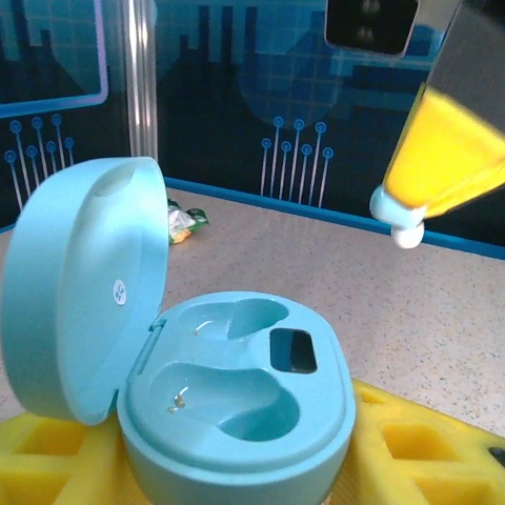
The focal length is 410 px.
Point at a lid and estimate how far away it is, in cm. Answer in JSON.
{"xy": [86, 265], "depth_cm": 7.2}
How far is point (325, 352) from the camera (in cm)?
7.7
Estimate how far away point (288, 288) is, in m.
0.46
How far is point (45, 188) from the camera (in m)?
0.05
